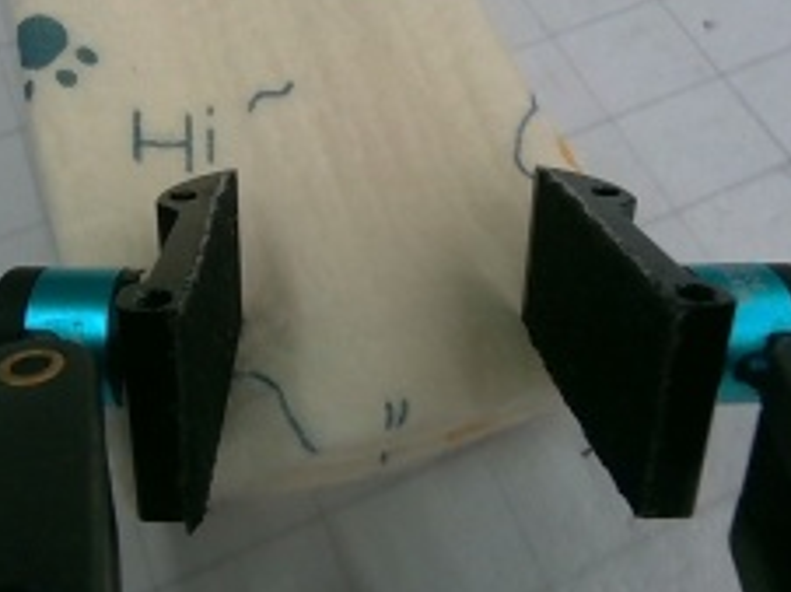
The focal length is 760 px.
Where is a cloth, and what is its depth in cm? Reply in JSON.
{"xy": [253, 29], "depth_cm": 12.7}
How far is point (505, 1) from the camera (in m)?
0.142
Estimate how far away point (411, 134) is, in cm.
11.2
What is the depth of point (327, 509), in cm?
10.2
